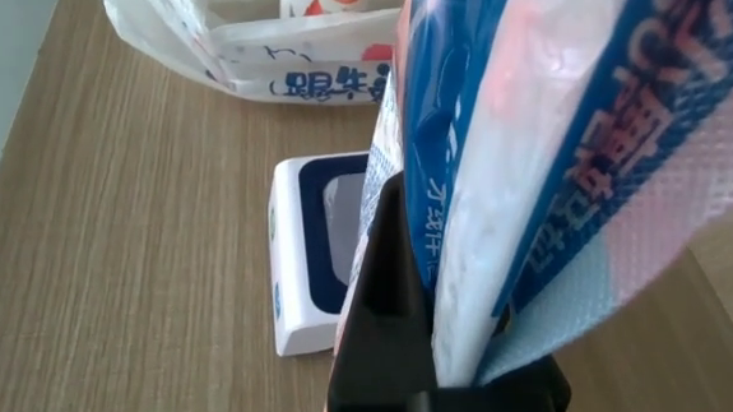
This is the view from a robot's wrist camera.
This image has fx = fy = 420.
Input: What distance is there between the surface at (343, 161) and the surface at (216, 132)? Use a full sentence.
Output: The Euclidean distance from the surface at (343, 161) to the surface at (216, 132) measures 11.1 centimetres.
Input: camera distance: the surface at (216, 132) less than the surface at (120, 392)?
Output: No.
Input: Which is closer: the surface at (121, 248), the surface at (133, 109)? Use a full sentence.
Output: The nearer to the camera, of the surface at (121, 248) and the surface at (133, 109), is the surface at (121, 248).
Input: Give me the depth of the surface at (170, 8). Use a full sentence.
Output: Seen from the camera, the surface at (170, 8) lies at a depth of 27.6 centimetres.
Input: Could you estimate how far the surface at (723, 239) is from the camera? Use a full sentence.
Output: Relative to the camera, the surface at (723, 239) sits at a depth of 26.1 centimetres.
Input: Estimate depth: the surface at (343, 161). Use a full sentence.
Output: The camera sees the surface at (343, 161) at a depth of 23.8 centimetres.
